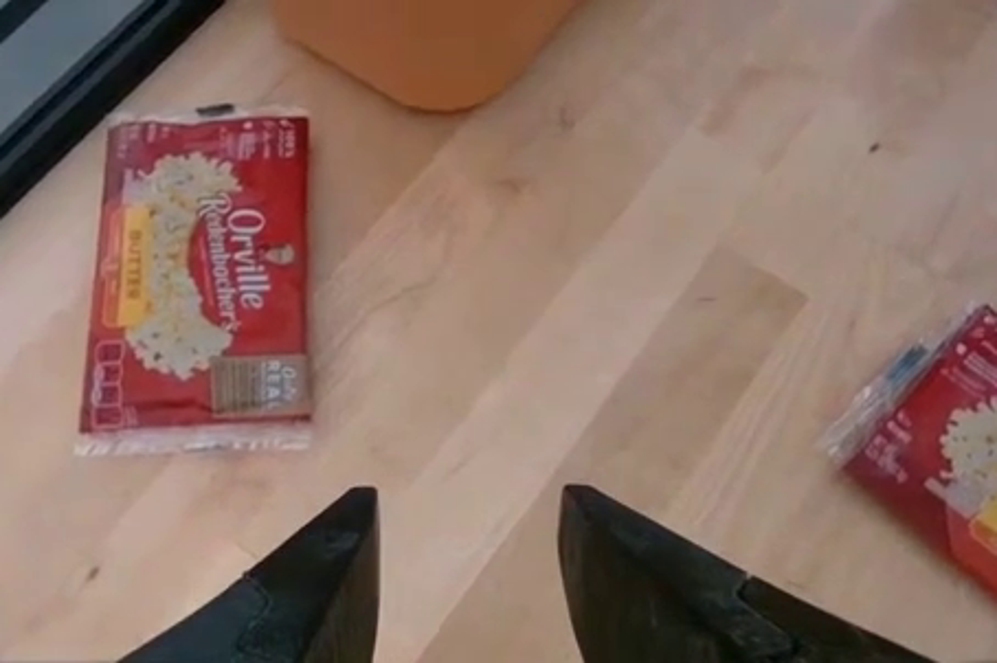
Q: Do you know how wide the popcorn bag at pixel (196, 383) is?
A: 10.0cm
Q: depth from camera for the popcorn bag at pixel (196, 383)
A: 31.9cm
